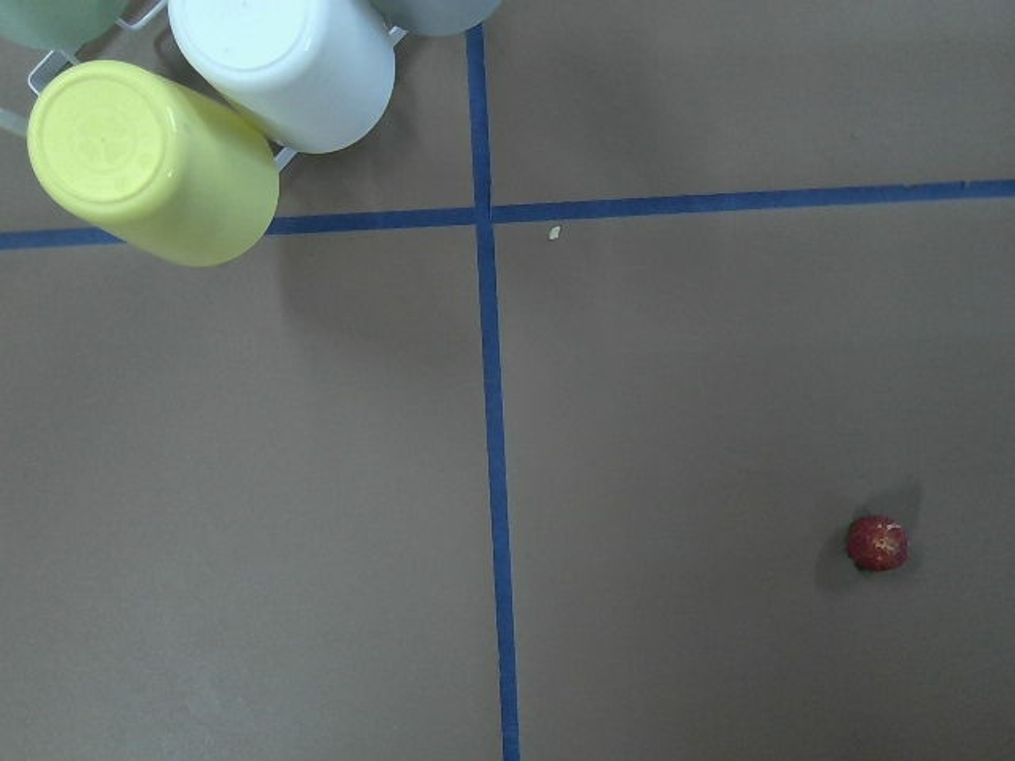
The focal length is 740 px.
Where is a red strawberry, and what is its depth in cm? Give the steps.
Location: (879, 546)
Edge pixels: (877, 516), (877, 569)
Span in pixels = 569 − 516 = 53 px
Physical span ≈ 2.8 cm
Depth = focal length × physical span ÷ span in pixels = 740 × 2.8 ÷ 53 = 39.1 cm
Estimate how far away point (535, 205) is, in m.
0.410
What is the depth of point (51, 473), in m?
0.426
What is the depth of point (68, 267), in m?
0.417
